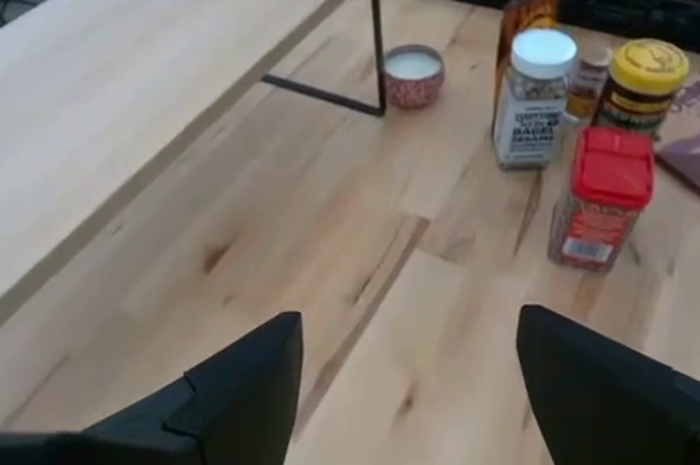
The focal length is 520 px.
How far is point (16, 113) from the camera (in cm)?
29.6
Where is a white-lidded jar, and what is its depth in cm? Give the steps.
Pixel: (544, 50)
Opposite edges: (519, 166), (547, 28)
Size in the image = sqrt((547 - 519)^2 + (166 - 28)^2) = 141 px
True size ≈ 10.6 cm
Depth = focal length * true size / size in the image = 520 * 10.6 / 141 = 39.1 cm
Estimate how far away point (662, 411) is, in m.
0.06
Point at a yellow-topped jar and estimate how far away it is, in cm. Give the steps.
Pixel: (646, 77)
Opposite edges: (609, 77), (673, 97)
Size in the image = sqrt((673 - 609)^2 + (97 - 77)^2) = 67 px
True size ≈ 4.3 cm
Depth = focal length * true size / size in the image = 520 * 4.3 / 67 = 33.4 cm
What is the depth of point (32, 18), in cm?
36.1
